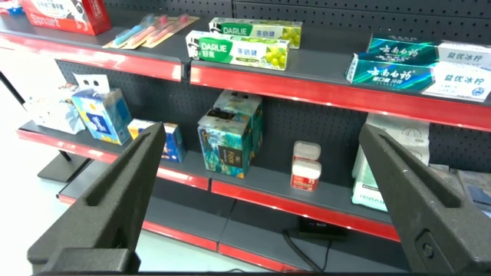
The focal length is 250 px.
To grasp the pale green toothpaste boxes at pixel column 238, row 50, what opening width is needed?
about 0.057 m
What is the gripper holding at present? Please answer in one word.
Nothing
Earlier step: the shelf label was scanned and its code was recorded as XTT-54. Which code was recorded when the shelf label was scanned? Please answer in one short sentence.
The recorded shelf label code was XTT-54.
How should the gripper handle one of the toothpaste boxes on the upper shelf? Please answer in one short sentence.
Grasp the carton gently across its narrow sides so that the cardboard is not crushed.
Tell me the distance from the camera to the pale green toothpaste boxes at pixel column 238, row 50.
about 0.502 m
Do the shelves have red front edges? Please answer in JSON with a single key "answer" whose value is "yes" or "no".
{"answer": "yes"}
Need to know how long the pale green toothpaste boxes at pixel column 238, row 50 is before moving on.
about 0.216 m
